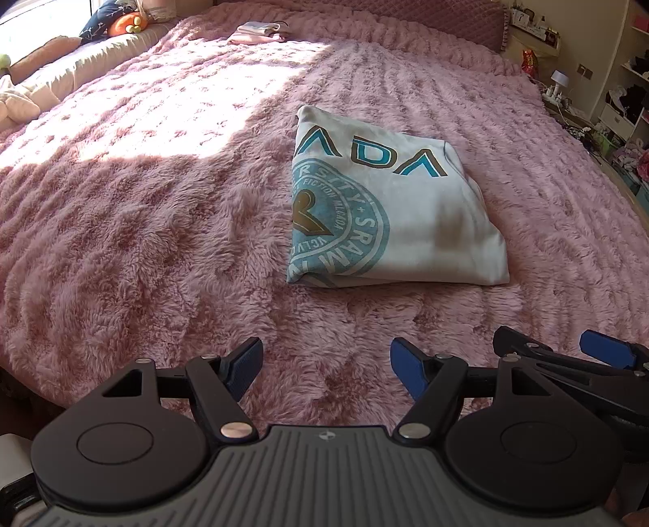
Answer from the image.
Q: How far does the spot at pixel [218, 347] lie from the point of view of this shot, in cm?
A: 24.5 cm.
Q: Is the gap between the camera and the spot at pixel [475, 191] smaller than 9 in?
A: No.
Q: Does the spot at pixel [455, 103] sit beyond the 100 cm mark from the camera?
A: No.
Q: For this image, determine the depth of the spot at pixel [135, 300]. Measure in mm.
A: 256 mm.
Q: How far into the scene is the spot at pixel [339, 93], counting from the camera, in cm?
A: 61.8 cm.
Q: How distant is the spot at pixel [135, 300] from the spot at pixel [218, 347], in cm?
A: 10.2 cm.
